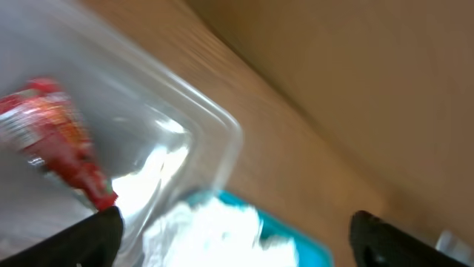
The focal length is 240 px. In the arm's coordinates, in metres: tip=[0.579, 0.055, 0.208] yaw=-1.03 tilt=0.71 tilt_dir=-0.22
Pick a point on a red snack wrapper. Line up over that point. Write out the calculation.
Red snack wrapper: pixel (49, 124)
Going straight down, the gripper lands at: (145, 169)
Error right in the image ≈ -0.082 m
Error up in the image ≈ 0.044 m
Image right, in the arm's axes = (cos(yaw), sin(yaw)) = (cos(-1.03), sin(-1.03)) = (0.515, -0.857)
Image up, in the arm's axes = (-sin(yaw), cos(yaw)) = (0.857, 0.515)
Move = error right × image right + error up × image up = -0.082 × (0.515, -0.857) + 0.044 × (0.857, 0.515) = (-0.005, 0.093) m
Goal = tip + move = (0.579, 0.055) + (-0.005, 0.093) = (0.574, 0.148) m
Length of the move = √((-0.005)² + 0.093²) = 0.093 m
Lined up to begin with (within 0.02 m)? 0.093 ≥ 0.02, so no
